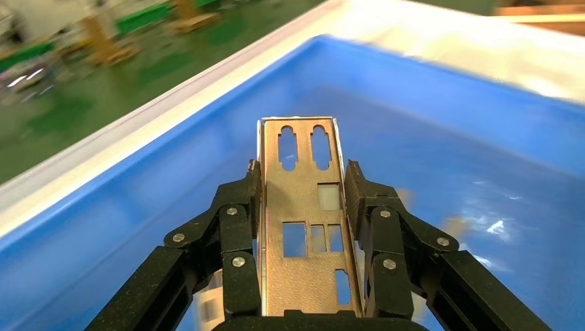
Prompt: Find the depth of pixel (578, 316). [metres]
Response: 0.215 m

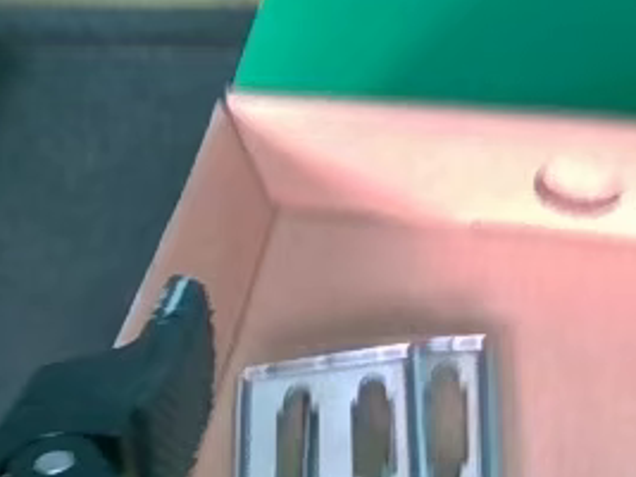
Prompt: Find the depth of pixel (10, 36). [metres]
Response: 0.464 m

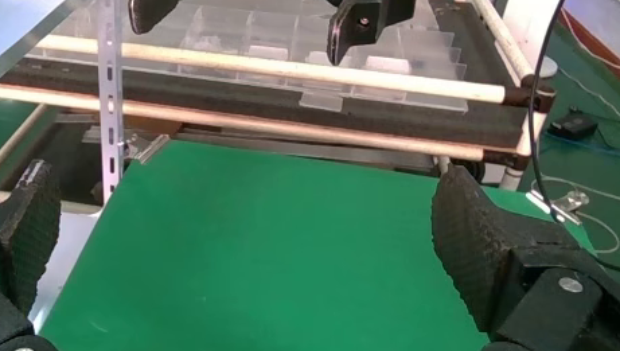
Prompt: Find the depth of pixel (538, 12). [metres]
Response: 1.748 m

